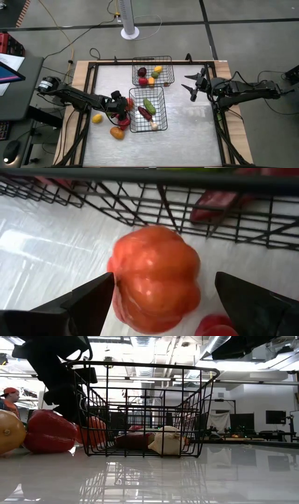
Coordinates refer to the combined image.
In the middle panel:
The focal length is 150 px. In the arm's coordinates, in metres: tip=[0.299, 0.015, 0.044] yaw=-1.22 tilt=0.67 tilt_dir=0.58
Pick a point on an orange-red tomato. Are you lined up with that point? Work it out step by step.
Orange-red tomato: pixel (156, 277)
Going straight down, the gripper lands at: (165, 279)
Offset right in the picture ≈ -0.002 m
Offset up in the picture ≈ -0.002 m
Picture right, in the arm's axes = (cos(yaw), sin(yaw)) = (cos(-1.22), sin(-1.22)) = (0.344, -0.939)
Picture up, in the arm's axes = (-sin(yaw), cos(yaw)) = (0.939, 0.344)
Move = offset right × picture right + offset up × picture up = -0.002 × (0.344, -0.939) + (-0.002) × (0.939, 0.344) = (-0.003, 0.001) m
Target = tip + move = (0.299, 0.015) + (-0.003, 0.001) = (0.296, 0.016) m
Length of the move = √((-0.003)² + 0.001²) = 0.003 m
Lined up (within 0.02 m)? 0.003 < 0.02, so yes
